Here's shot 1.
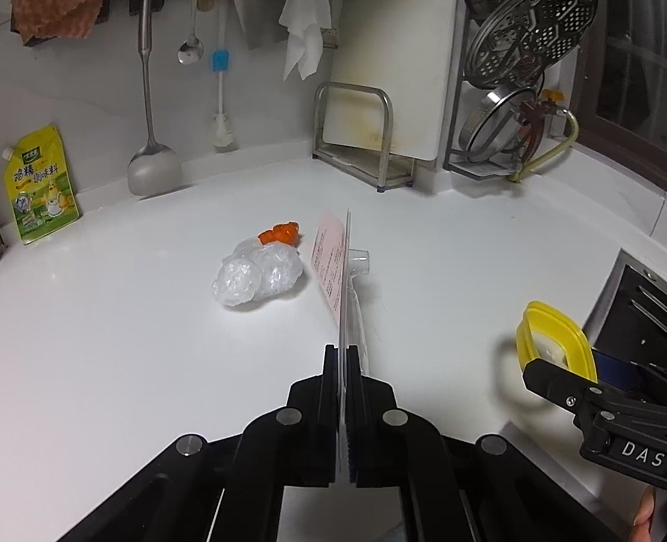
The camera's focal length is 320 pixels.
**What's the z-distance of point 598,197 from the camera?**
19.9 inches, roughly.

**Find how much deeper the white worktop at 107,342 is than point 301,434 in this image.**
It's 6.1 inches deeper.

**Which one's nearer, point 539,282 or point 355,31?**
Point 539,282.

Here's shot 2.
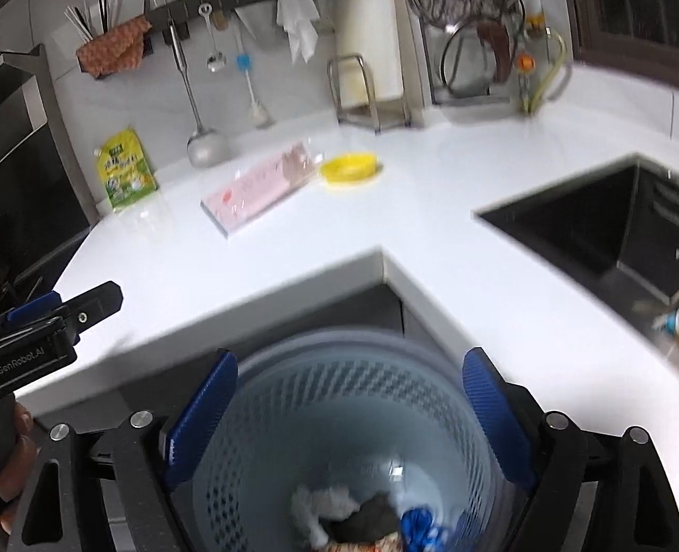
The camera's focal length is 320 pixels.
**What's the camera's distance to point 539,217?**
11.1 inches or so.

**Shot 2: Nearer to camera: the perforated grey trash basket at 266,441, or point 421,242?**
Going with point 421,242.

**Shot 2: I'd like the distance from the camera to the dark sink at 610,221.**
13.9 inches from the camera.

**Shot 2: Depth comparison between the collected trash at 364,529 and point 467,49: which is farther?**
Point 467,49, by depth.

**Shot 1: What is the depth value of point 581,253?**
Point 581,253 sits about 16.1 inches away.

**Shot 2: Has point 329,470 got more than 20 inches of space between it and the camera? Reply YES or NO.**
NO.

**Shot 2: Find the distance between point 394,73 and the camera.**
Roughly 18.2 inches.

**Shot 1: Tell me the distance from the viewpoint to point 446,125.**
Roughly 18.4 inches.

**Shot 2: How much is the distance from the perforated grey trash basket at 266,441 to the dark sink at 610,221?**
About 22.1 inches.

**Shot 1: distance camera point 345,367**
4.2 inches or so.

